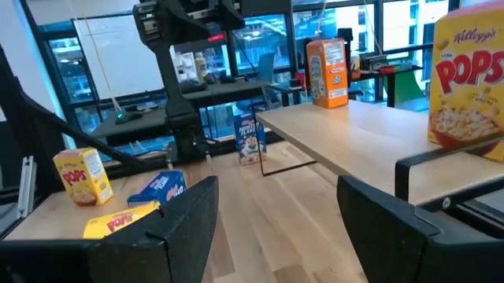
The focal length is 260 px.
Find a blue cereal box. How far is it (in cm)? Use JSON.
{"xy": [165, 187], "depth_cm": 32.0}
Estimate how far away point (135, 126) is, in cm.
105.0
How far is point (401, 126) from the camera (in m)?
0.33
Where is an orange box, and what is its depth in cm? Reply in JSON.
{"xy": [324, 50], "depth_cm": 44.8}
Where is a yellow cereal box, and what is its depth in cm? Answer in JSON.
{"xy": [77, 162], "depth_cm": 52.5}
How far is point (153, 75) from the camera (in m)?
3.24
